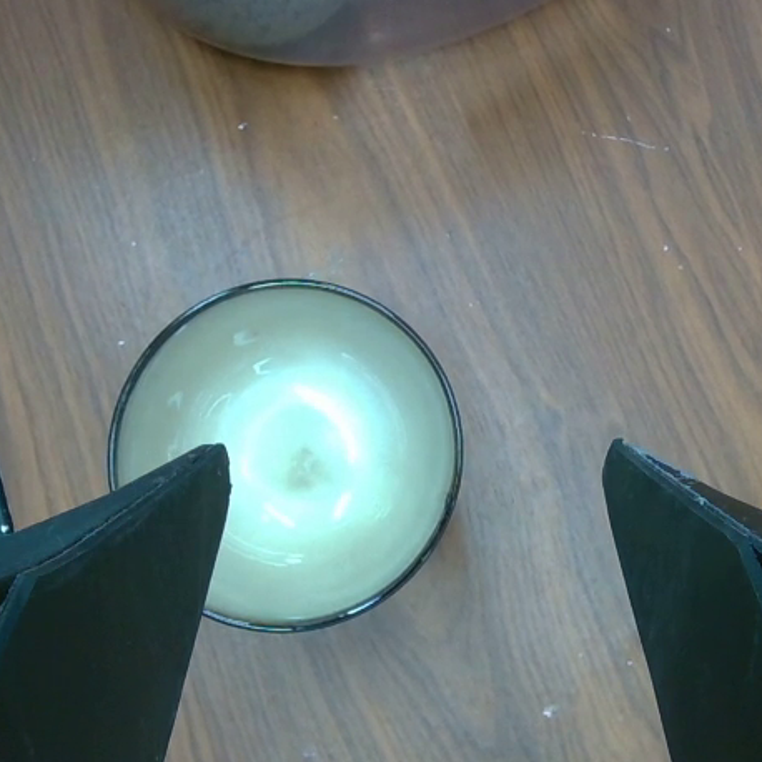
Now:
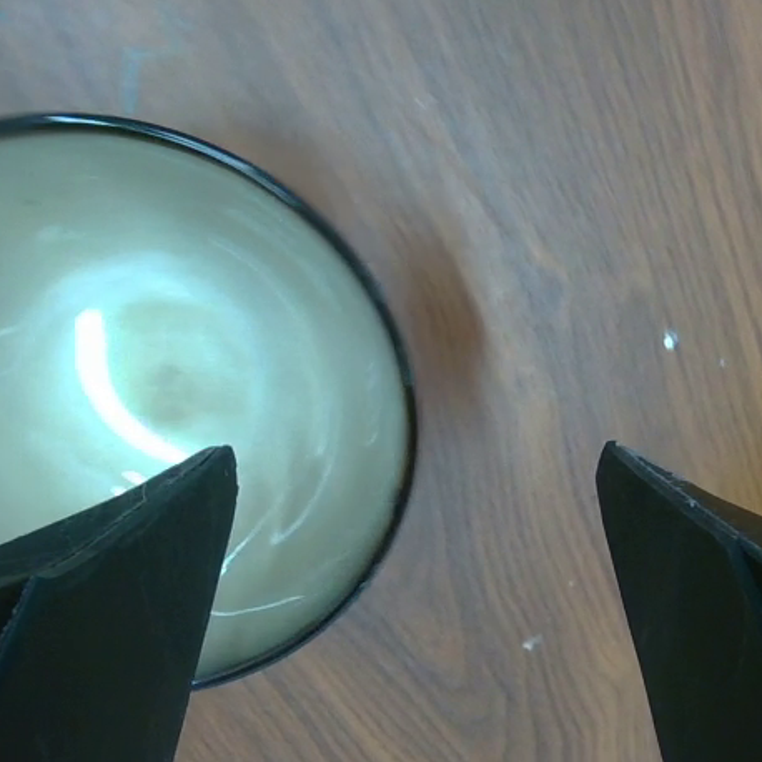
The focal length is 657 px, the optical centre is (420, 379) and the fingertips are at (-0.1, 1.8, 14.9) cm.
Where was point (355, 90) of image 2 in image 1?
[434, 297]
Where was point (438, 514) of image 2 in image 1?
[475, 582]
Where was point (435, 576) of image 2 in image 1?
[472, 636]
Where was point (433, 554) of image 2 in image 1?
[471, 617]
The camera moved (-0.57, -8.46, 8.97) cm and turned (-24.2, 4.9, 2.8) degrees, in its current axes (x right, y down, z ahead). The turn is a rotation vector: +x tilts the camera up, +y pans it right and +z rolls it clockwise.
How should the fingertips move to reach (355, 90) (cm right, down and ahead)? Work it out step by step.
Match in image 1: (434, 297)
Lens distortion: small
Corrected for the turn = (434, 297) rotated by (24.2, -4.9, -2.8) degrees = (362, -21)
Shift in y = -21 - 90 = -111 px
Pixels from centre = -21 - 379 = -400 px
Depth = (focal length · move down - pixels from centre · move ahead) / shift = (657 · (-8.46) - (-400) · 8.97) / (-111) = (-5558.22 - (-3588)) / (-111) = -1970.22 / (-111) = 17.7 cm
Right of the camera = (x - centre x) · depth / focal length = (355 - 420) · 17.7 / 657 = -1.8 cm
Down from the camera = (y - centre y) · depth / focal length = (90 - 379) · 17.7 / 657 = -7.8 cm
Offset = (right, down, depth) - fingertips = (-1.8, -7.8, 17.7) - (-0.1, 1.8, 14.9) = (-1.7, -9.6, 2.8) cm
Would the fingertips close on that exact spot? no
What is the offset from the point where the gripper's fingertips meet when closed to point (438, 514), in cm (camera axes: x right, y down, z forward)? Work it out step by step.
Match in image 1: (475, 582)
Lens distortion: small
Corrected for the turn = (475, 582) rotated by (24.2, -4.9, -2.8) degrees = (420, 296)
Shift in y = 296 - 514 = -218 px
Pixels from centre = 296 - 379 = -83 px
Depth = (focal length · move down - pixels from centre · move ahead) / shift = (657 · (-8.46) - (-83) · 8.97) / (-218) = (-5558.22 - (-744.51)) / (-218) = -4813.71 / (-218) = 22.1 cm
Right of the camera = (x - centre x) · depth / focal length = (438 - 420) · 22.1 / 657 = 0.6 cm
Down from the camera = (y - centre y) · depth / focal length = (514 - 379) · 22.1 / 657 = 4.5 cm
Offset = (right, down, depth) - fingertips = (0.6, 4.5, 22.1) - (-0.1, 1.8, 14.9) = (0.7, 2.7, 7.2) cm
Would the fingertips close on that exact spot? no
